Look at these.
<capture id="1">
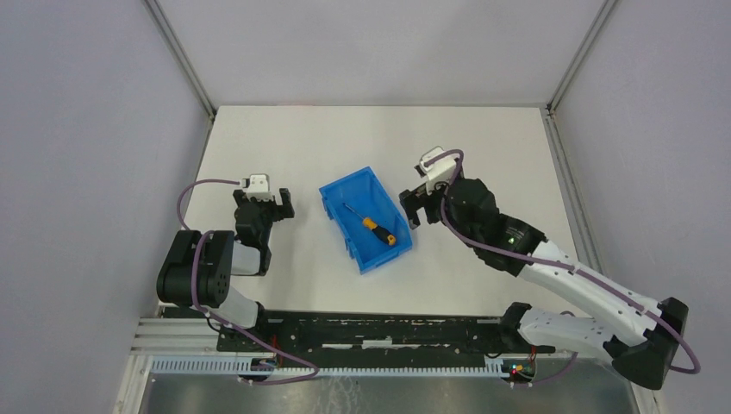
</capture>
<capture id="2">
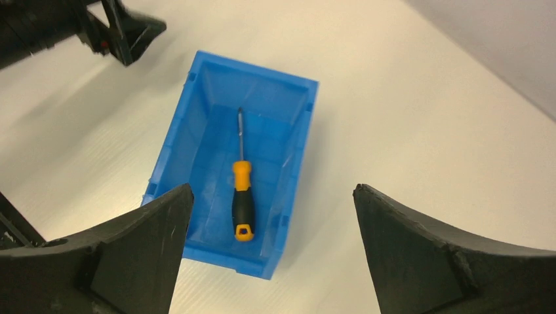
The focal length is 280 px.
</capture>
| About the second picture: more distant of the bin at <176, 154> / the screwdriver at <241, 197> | The screwdriver. |
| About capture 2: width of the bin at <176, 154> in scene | 15.3 centimetres. |
